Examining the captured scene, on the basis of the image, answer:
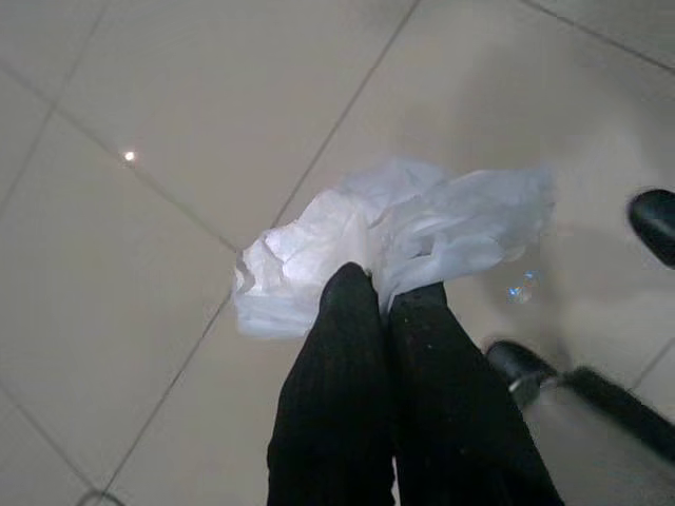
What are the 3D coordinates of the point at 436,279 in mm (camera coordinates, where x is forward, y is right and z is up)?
(80, 18, -5)

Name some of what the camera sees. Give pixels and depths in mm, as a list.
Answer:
- crumpled white plastic bag (390, 237): 91 mm

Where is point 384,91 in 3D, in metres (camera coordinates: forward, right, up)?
(0.635, 0.064, 0.238)

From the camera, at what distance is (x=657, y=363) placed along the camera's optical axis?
547mm

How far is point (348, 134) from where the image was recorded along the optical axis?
0.653 meters

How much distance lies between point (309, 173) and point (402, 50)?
0.226 m

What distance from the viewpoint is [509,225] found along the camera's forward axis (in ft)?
0.297

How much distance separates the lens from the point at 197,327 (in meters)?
0.735

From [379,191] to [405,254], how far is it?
0.120ft

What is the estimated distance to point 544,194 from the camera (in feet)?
0.314

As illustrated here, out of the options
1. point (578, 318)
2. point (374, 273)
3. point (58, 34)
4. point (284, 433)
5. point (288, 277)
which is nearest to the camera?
point (284, 433)

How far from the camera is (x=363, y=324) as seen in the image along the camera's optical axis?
0.226 feet

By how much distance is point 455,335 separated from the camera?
6.7 cm

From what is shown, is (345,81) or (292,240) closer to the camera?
(292,240)

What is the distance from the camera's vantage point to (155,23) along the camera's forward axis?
0.809 m

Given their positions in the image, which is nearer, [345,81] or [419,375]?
[419,375]

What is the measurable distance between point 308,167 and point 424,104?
7.72 inches

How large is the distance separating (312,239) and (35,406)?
1077 millimetres
